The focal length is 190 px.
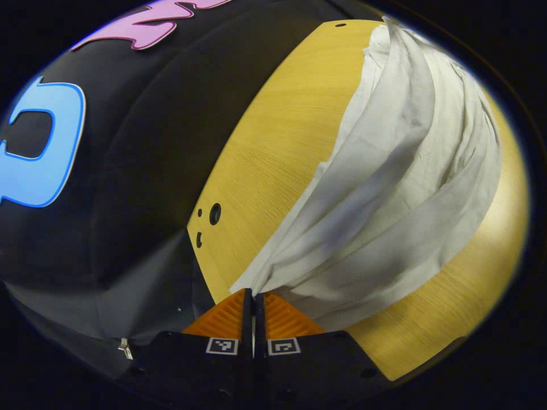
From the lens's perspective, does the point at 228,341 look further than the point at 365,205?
No

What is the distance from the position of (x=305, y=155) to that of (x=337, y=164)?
0.091 meters

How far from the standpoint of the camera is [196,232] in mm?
484

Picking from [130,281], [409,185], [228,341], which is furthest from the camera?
[130,281]

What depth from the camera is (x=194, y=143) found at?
0.395m

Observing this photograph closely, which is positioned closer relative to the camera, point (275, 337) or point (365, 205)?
point (275, 337)

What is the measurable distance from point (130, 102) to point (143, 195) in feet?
0.823

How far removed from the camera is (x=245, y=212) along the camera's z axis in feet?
1.112

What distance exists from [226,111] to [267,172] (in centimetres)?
24.4

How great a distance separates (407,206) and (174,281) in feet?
2.108

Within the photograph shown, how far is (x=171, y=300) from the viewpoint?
0.459 metres

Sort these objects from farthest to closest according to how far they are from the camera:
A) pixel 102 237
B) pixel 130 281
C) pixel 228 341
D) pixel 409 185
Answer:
pixel 130 281, pixel 102 237, pixel 409 185, pixel 228 341

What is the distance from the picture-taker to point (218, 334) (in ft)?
0.225

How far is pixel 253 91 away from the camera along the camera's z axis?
0.414m

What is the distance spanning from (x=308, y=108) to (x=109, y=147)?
39.0 cm

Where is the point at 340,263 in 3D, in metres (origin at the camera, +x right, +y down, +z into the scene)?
(0.062, 0.059, 0.150)

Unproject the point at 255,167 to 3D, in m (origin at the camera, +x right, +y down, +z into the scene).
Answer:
(-0.035, -0.086, 0.357)

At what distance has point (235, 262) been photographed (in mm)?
316

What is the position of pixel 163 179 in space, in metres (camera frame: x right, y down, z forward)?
(-0.267, -0.072, 0.383)

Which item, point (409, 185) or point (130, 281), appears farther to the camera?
point (130, 281)

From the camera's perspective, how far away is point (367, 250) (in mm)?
142

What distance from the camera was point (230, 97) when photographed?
1.233 ft

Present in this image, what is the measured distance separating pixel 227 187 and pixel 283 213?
0.668 feet
